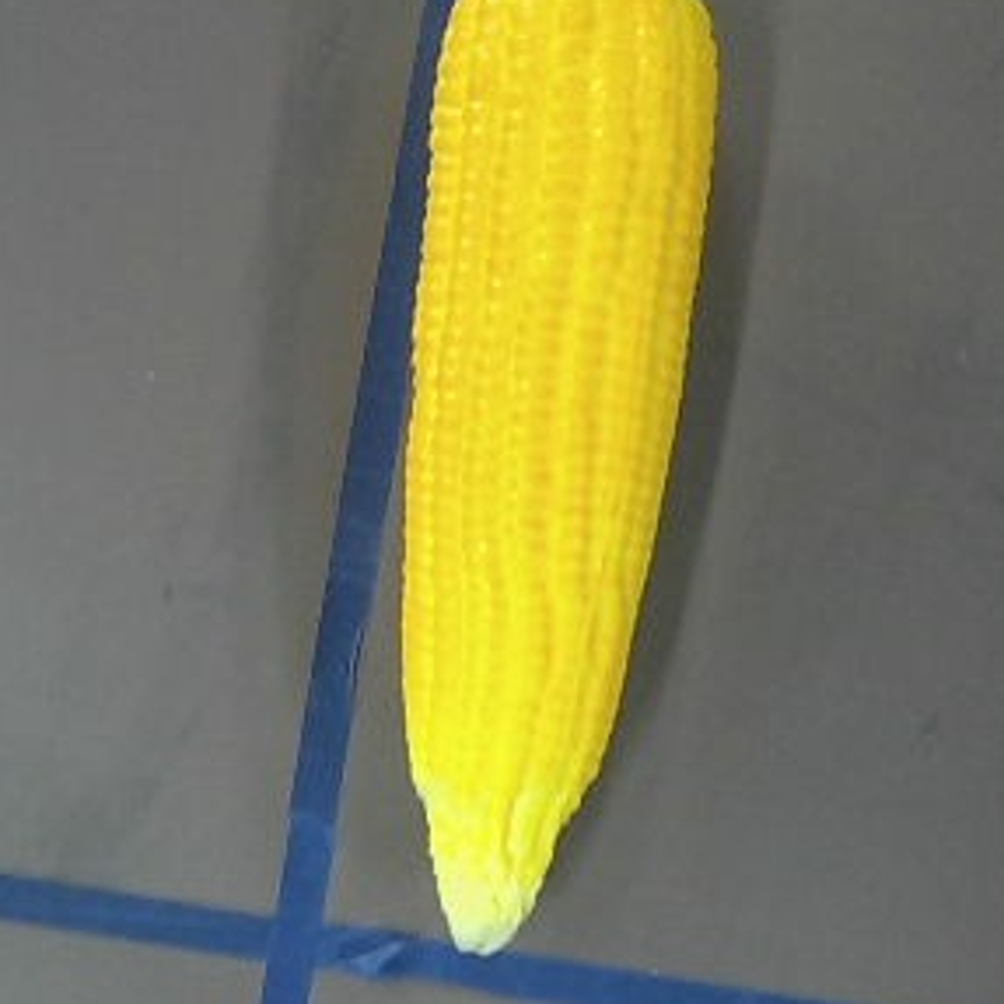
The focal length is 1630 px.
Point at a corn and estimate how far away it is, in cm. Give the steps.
Pixel: (575, 113)
Edge pixels: (409, 421), (671, 444)
Span in pixels = sqrt((671 - 409)^2 + (444 - 421)^2) = 263 px
Physical span ≈ 4.7 cm
Depth = focal length * physical span / span in pixels = 1630 * 4.7 / 263 = 29.1 cm
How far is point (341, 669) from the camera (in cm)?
33.1
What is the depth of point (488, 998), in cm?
34.1
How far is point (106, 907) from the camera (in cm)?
33.6
